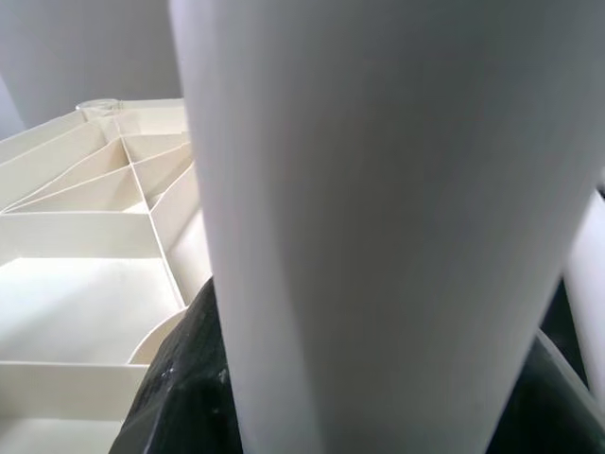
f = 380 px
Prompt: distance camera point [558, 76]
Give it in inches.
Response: The camera is 1.6 in from point [558, 76].

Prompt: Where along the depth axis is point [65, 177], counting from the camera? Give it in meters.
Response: Estimated at 0.297 m.

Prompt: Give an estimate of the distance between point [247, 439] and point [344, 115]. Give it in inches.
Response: About 2.1 in.

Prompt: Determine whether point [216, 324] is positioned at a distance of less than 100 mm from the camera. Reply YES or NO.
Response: YES

